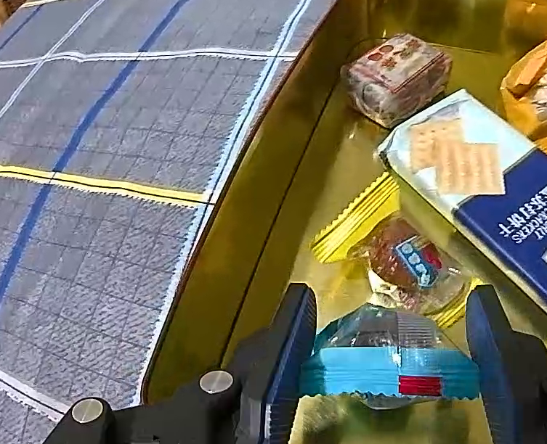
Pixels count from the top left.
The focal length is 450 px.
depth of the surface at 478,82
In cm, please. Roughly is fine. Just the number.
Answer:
21
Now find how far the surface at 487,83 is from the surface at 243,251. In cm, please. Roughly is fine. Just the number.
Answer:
16
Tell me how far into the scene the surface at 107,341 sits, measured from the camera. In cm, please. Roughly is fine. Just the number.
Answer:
17
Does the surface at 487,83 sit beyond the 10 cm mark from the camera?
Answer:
Yes
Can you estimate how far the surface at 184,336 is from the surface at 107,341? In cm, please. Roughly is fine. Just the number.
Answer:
7
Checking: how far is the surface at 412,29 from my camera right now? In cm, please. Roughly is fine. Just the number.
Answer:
23
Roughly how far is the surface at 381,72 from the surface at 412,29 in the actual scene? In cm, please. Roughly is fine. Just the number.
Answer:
6
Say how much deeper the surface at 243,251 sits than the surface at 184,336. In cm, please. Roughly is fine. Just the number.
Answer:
3
